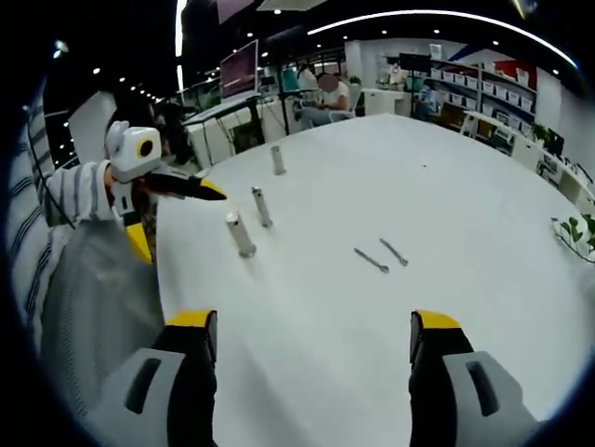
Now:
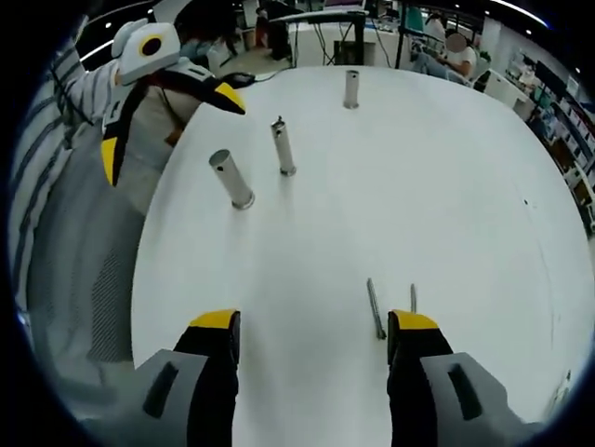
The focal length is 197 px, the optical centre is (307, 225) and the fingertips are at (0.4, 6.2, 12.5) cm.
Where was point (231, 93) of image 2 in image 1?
[212, 185]
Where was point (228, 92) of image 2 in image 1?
[209, 185]
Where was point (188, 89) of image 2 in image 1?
[174, 188]
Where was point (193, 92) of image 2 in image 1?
[179, 190]
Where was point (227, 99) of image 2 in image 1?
[211, 190]
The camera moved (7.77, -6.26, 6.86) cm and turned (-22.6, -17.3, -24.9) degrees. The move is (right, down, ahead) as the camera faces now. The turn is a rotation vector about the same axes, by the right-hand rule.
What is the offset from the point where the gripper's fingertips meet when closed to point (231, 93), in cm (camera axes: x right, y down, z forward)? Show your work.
Match in image 1: (212, 185)
Lens distortion: too large to triangulate
Estimated depth ≈ 17.0 cm
Right of the camera ≈ -8.4 cm
Down from the camera ≈ -14.6 cm
From the fingertips = (right, down, depth) - fingertips = (-8.4, -14.6, 17.0) - (0.4, 6.2, 12.5) = (-8.8, -20.8, 4.5) cm
If I closed now, would that point be between the fingertips? no
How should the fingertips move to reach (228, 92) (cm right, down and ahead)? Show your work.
Match in image 1: (209, 185)
Lens distortion: too large to triangulate
Estimated depth ≈ 16.7 cm
Right of the camera ≈ -8.7 cm
Down from the camera ≈ -14.6 cm
From the fingertips = (right, down, depth) - fingertips = (-8.7, -14.6, 16.7) - (0.4, 6.2, 12.5) = (-9.1, -20.8, 4.2) cm
If I closed now, would that point be between the fingertips? no
